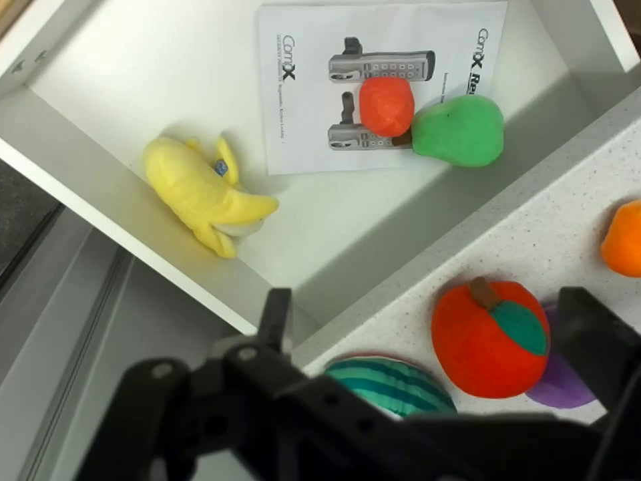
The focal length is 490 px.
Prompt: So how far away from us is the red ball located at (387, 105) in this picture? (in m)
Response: roughly 0.413 meters

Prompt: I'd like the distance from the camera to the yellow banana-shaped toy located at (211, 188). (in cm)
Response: roughly 42.8 centimeters

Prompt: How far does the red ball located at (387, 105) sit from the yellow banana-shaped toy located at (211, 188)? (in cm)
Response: roughly 16.8 centimeters

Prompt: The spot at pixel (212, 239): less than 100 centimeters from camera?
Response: yes

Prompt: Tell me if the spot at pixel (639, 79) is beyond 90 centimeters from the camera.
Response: no

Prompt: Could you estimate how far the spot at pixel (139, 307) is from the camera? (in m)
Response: roughly 0.545 meters

